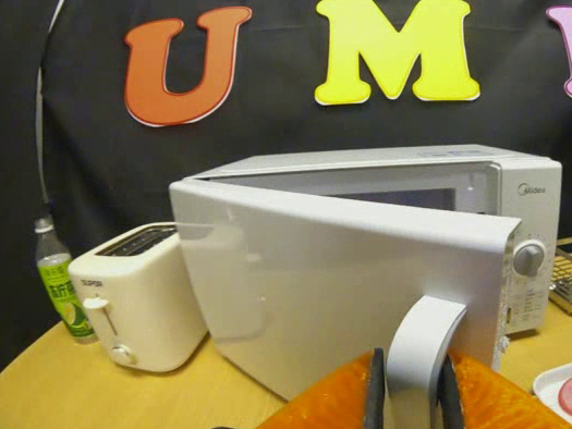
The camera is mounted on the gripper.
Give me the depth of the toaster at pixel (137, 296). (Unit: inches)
Estimated at 14 in.
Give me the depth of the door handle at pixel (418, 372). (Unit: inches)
Estimated at 4 in.
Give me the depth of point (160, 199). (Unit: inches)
Estimated at 29 in.
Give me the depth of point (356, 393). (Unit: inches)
Estimated at 4 in.
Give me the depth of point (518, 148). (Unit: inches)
Estimated at 25 in.
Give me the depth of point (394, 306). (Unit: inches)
Estimated at 6 in.
